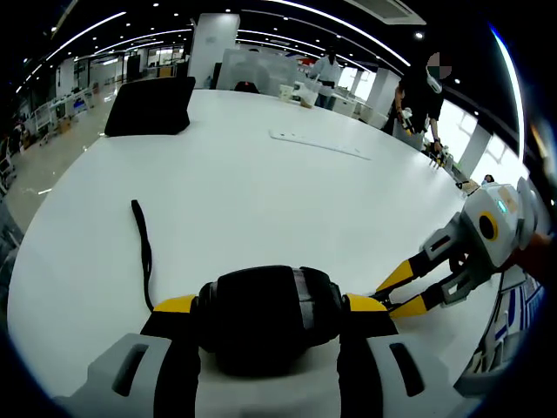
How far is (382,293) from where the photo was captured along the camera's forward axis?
164 millimetres

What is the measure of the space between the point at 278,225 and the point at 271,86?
998mm

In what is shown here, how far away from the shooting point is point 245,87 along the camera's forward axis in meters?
0.832

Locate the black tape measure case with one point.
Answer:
[262, 325]

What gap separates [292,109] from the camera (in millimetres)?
686

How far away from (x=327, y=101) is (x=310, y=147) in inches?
104.49

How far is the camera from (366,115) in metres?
4.516

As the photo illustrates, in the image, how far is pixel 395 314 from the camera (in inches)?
5.45

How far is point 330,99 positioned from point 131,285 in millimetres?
3306

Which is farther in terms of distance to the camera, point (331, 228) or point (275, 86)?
point (275, 86)

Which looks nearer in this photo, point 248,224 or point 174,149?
point 248,224

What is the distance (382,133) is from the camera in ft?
3.077

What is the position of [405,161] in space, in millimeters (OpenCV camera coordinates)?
(571, -220, 632)

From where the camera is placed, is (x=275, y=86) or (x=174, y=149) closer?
(x=174, y=149)

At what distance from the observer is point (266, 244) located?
19.8cm

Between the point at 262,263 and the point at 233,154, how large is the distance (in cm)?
21.4

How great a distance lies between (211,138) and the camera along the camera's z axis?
13.65 inches

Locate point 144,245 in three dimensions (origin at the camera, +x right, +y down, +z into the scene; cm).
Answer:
(-13.3, 3.4, 15.4)
